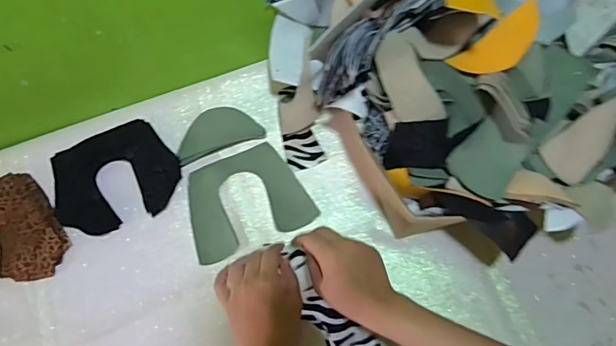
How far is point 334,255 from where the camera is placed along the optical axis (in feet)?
1.489

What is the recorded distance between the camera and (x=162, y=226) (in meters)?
0.575

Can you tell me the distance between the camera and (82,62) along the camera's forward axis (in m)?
0.525

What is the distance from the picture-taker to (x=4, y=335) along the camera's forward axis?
0.540 meters

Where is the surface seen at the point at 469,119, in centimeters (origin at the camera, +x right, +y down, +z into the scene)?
(18.4, -6.1, 50.8)

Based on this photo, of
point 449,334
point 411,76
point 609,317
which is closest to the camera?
point 449,334

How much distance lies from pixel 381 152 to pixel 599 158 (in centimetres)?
22.2

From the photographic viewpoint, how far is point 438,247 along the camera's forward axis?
56.3 centimetres

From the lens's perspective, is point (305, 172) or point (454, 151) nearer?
point (454, 151)

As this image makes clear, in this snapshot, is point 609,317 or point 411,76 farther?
point 609,317

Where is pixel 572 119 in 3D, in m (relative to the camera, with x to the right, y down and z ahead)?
(0.290, -0.059, 0.490)

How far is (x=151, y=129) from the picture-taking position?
0.617 m

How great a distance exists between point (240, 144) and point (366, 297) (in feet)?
0.915

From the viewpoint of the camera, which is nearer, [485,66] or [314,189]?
[485,66]

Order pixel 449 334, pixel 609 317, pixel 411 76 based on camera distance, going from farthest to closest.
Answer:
1. pixel 609 317
2. pixel 411 76
3. pixel 449 334

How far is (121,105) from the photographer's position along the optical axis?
62.7 centimetres

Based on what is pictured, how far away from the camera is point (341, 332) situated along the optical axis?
52.7 cm

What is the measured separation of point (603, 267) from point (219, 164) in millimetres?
504

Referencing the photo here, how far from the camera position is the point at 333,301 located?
0.453 meters

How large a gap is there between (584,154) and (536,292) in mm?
183

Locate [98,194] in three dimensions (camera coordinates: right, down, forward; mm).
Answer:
(-277, 28, 589)

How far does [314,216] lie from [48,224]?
0.340 m

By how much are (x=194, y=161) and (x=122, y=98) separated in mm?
139
